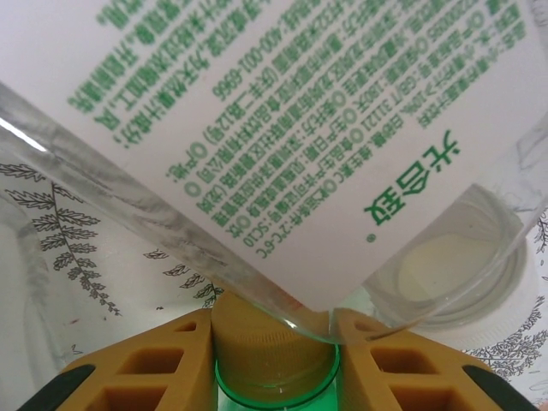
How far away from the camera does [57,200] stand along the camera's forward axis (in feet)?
0.255

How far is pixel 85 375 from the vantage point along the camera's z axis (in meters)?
0.060

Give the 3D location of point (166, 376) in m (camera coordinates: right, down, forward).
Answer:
(-0.020, 0.031, 0.060)

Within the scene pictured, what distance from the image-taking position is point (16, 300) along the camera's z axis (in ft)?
0.282

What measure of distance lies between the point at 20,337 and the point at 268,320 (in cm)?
6.9

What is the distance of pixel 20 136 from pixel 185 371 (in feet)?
0.187

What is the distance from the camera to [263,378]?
0.246 ft

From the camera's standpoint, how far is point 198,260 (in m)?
0.094

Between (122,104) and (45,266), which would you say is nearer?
(122,104)

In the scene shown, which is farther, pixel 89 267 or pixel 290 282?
pixel 89 267

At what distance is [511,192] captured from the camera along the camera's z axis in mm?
121

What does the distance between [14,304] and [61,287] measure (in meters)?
0.012

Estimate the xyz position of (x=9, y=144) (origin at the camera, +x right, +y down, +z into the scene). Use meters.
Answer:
(-0.056, -0.013, 0.070)

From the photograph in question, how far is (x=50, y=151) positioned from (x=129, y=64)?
0.048m

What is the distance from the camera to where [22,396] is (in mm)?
99

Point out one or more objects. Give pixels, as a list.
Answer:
- clear bottle [300, 129]

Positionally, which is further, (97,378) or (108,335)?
(108,335)

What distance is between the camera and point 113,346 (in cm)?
7.1
